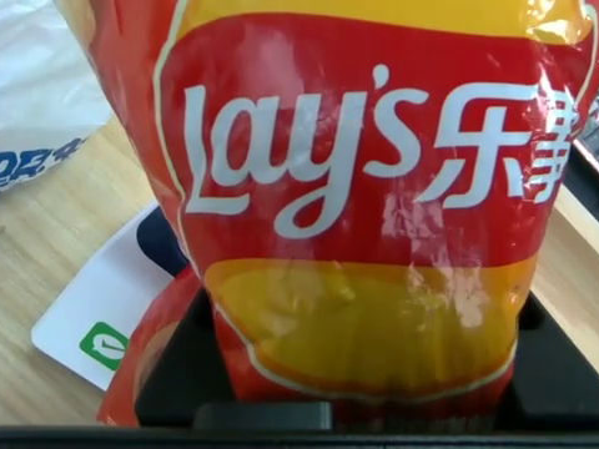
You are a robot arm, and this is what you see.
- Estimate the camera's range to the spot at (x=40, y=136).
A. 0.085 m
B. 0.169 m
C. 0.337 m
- B
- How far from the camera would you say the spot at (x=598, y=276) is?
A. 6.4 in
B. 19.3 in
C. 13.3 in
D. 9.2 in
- D
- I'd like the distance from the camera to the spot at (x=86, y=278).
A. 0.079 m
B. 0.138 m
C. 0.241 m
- B
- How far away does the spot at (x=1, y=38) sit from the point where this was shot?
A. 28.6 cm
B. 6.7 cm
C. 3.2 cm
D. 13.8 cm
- D
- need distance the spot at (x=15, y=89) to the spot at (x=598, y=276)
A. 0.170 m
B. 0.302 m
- B
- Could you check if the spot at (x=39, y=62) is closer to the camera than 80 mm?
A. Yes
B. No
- B
